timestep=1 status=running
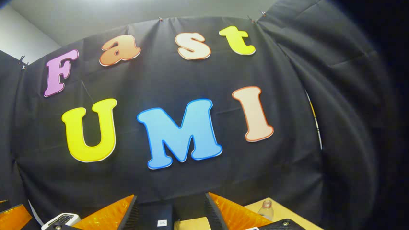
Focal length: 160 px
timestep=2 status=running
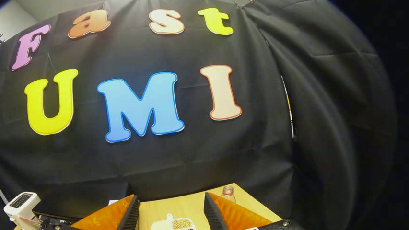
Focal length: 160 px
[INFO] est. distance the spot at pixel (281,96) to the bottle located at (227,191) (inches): 26
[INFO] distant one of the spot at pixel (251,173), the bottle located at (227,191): spot at pixel (251,173)
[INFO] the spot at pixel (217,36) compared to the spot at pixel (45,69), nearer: spot at pixel (45,69)
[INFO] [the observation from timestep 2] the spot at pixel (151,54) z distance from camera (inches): 23
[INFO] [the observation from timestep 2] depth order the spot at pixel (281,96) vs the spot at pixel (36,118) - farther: spot at pixel (281,96)
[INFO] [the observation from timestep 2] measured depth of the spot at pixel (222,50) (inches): 28
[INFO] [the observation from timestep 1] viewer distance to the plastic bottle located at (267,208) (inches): 15
